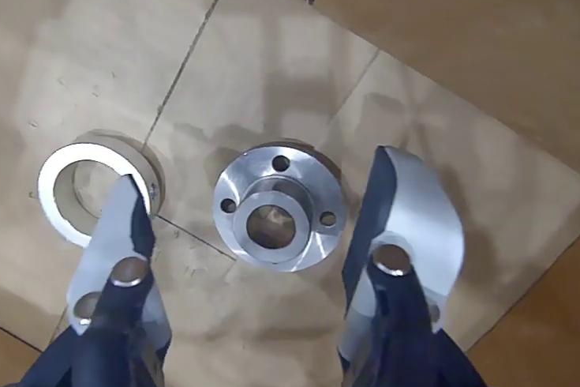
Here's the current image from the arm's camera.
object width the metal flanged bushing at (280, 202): 5.5cm
